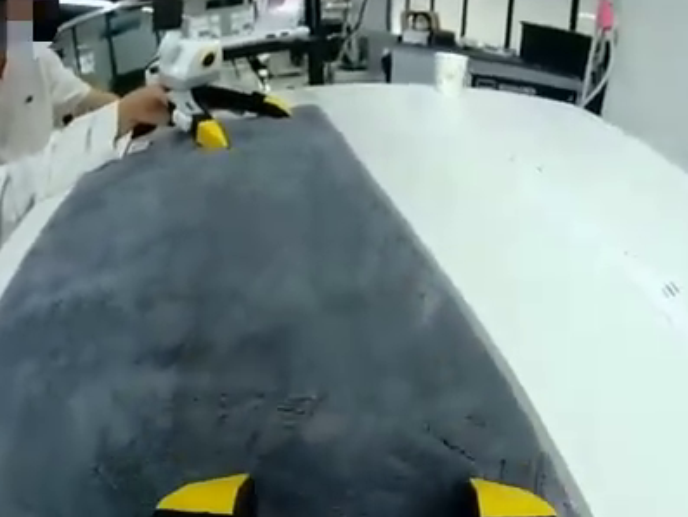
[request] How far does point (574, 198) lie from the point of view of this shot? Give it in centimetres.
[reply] 31.2
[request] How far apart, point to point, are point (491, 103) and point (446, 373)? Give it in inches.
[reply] 26.7
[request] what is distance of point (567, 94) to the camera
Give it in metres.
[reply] 2.129
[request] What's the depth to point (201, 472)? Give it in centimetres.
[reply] 11.2
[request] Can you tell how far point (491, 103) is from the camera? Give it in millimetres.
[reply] 659
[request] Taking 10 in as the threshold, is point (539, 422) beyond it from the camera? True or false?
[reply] False.
